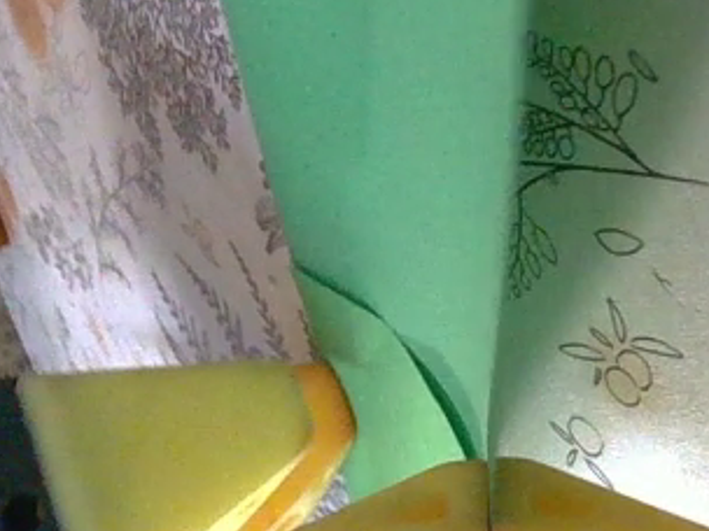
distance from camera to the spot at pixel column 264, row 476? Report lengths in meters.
0.144
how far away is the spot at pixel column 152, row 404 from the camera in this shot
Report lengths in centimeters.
14.1
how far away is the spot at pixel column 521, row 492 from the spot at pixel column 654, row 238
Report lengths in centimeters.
2.8
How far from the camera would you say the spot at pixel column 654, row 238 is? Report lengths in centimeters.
8.8
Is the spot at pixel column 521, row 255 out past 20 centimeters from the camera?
no
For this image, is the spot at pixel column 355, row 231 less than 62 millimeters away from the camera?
no
